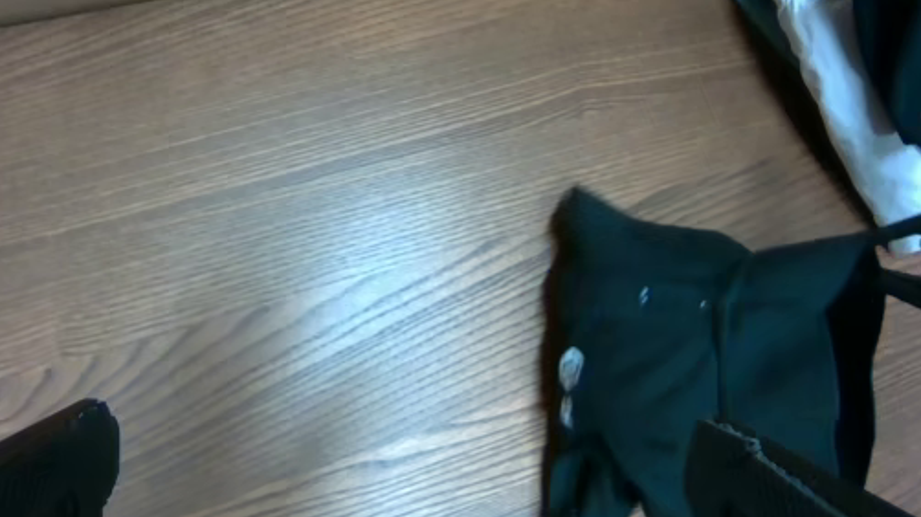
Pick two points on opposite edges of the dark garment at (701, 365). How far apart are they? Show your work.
Physical size: about 19.1 cm
Opposite edges: (574, 364), (869, 367)
Size in pixels = sqrt((869 - 574)^2 + (367 - 364)^2) = 295 px
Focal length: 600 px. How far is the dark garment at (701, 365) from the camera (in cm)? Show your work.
Depth = focal length * physical size / size in pixels = 600 * 19.1 / 295 = 38.8 cm
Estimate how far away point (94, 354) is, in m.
0.41
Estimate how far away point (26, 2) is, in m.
0.43
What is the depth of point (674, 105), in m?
0.52
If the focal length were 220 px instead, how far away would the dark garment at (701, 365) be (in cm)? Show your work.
Depth = focal length * physical size / size in pixels = 220 * 19.1 / 295 = 14.2 cm
